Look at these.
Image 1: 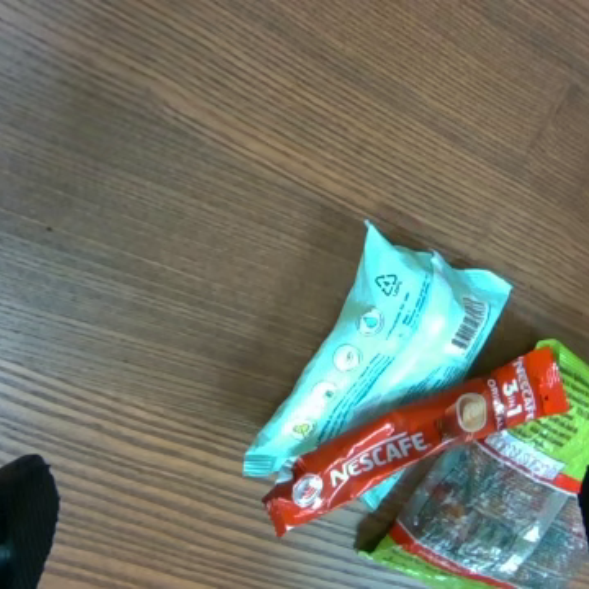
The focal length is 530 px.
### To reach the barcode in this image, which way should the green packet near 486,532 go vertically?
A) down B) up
B)

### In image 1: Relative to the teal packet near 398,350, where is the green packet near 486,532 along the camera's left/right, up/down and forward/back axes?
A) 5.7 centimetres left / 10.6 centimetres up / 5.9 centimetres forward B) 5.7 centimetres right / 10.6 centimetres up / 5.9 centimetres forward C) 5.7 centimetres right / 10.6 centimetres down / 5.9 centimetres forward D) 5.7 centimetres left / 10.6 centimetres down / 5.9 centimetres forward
C)

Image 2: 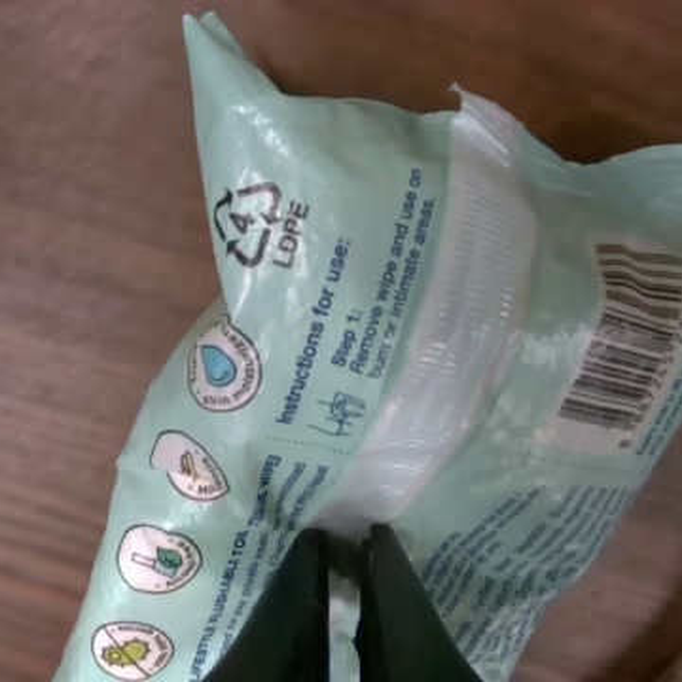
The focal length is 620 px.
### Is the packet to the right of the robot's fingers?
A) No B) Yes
B)

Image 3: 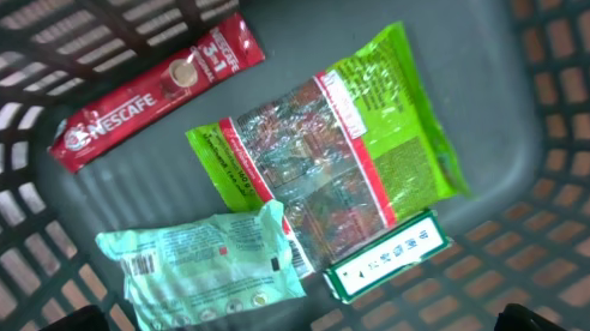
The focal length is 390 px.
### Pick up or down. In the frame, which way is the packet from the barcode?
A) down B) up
B)

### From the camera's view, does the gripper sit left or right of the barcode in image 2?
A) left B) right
A)

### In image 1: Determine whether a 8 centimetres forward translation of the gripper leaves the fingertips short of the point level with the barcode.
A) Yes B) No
A)

